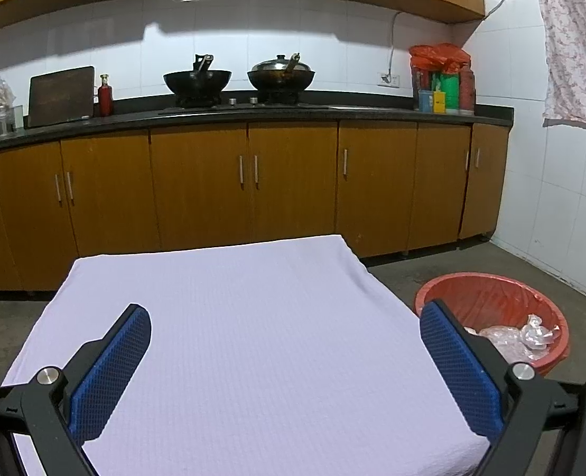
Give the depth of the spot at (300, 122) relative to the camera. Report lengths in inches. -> Approx. 48.6 inches
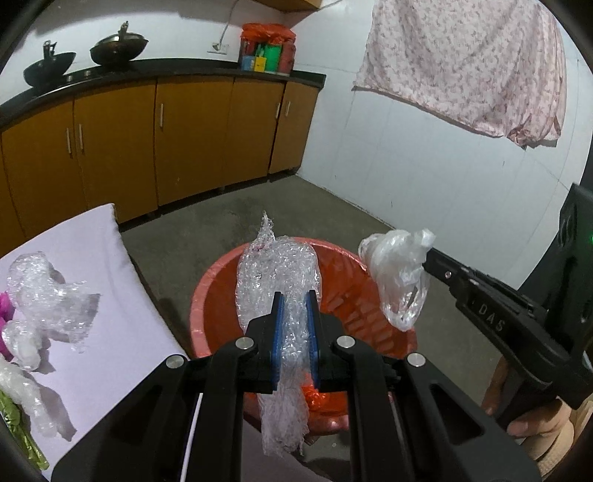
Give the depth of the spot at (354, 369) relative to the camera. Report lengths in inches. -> Approx. 2.5 inches
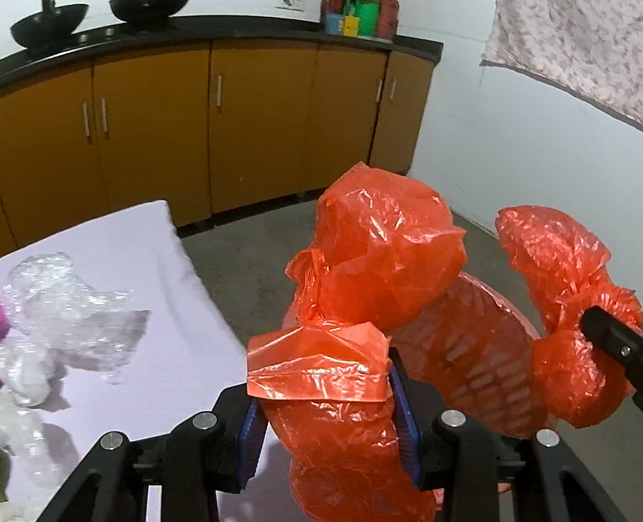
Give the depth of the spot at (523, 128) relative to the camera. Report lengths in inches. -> Approx. 45.9 inches
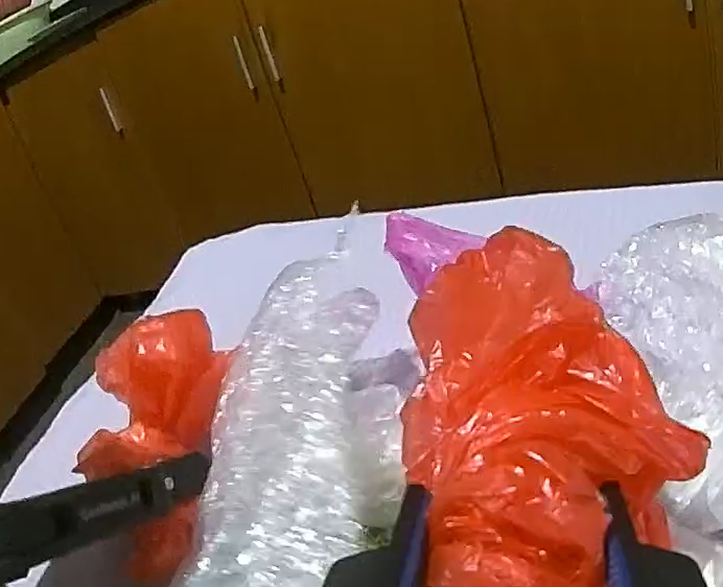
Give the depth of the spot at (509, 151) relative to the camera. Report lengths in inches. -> Approx. 42.3 inches
